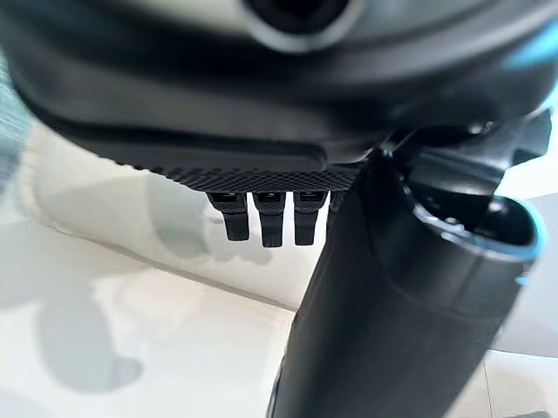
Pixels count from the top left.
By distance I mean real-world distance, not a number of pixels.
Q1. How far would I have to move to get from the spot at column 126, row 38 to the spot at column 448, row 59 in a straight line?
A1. Approx. 5.6 centimeters.

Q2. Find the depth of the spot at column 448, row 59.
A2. Approx. 4.8 centimeters.

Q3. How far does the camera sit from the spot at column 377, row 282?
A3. Approx. 7.1 centimeters.

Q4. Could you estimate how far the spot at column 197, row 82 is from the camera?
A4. Approx. 5.1 centimeters.

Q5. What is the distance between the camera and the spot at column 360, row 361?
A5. Approx. 7.8 centimeters.

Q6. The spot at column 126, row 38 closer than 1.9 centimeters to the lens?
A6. No.

